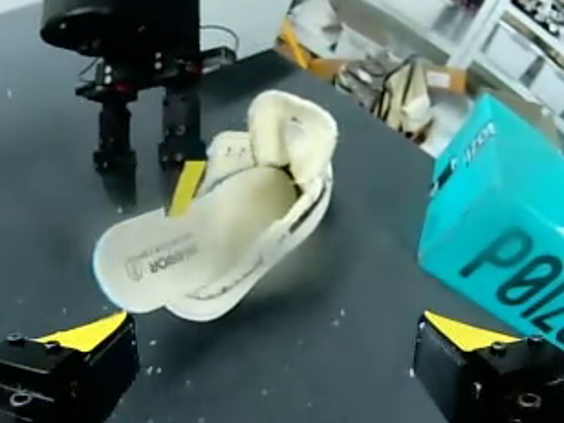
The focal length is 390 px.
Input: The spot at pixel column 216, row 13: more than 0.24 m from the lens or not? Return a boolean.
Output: true
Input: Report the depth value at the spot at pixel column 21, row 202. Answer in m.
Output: I'd estimate 0.320 m.
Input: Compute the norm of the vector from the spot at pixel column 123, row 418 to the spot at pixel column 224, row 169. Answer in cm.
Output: 22.5 cm
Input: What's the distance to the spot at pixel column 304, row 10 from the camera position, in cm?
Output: I'd say 237.4 cm.
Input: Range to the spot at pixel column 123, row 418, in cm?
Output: Close to 24.5 cm.
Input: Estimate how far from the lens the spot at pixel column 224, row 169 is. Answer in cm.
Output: I'd estimate 33.5 cm.
